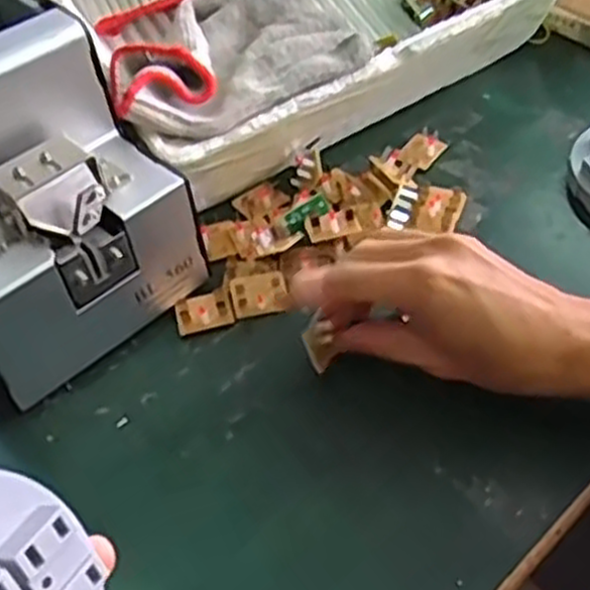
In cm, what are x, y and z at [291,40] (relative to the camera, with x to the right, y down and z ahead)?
(-0.1, -15.7, 50.0)

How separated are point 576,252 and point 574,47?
0.204 m

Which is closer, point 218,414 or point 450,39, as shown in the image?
point 218,414

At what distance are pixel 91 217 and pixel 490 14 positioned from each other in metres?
0.292

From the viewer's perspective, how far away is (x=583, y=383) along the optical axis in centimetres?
35.6

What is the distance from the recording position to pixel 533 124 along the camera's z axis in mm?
544

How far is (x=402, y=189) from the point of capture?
0.496 m

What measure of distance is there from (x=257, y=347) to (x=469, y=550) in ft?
0.522

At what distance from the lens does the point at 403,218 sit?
1.568 feet

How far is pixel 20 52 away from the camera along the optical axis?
1.277 feet

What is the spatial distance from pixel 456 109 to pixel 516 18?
0.239 feet

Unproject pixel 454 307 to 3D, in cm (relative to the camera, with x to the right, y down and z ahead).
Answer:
(7.3, 0.5, 36.2)

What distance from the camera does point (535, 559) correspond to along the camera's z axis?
1.112 ft

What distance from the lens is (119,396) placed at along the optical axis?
426mm

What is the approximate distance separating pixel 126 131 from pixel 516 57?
1.067 ft

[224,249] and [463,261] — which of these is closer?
[463,261]

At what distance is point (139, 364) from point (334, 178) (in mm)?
170

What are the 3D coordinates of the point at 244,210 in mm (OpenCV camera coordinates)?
(-30, -53, 504)

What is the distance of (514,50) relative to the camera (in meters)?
0.601

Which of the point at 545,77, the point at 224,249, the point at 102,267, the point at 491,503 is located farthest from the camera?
the point at 545,77

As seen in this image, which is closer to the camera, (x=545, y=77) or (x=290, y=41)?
(x=290, y=41)

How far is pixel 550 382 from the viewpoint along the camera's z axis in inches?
14.32

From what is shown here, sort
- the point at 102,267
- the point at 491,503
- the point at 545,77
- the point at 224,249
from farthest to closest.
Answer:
the point at 545,77 → the point at 224,249 → the point at 102,267 → the point at 491,503
